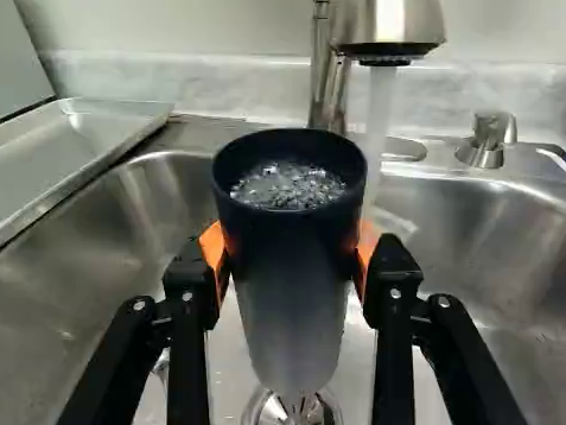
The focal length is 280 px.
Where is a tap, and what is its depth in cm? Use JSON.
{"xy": [379, 18], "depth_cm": 12.5}
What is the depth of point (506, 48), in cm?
38.2
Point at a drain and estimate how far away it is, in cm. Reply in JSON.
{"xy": [273, 422], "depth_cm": 31.6}
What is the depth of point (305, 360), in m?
0.147
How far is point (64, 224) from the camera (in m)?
0.308
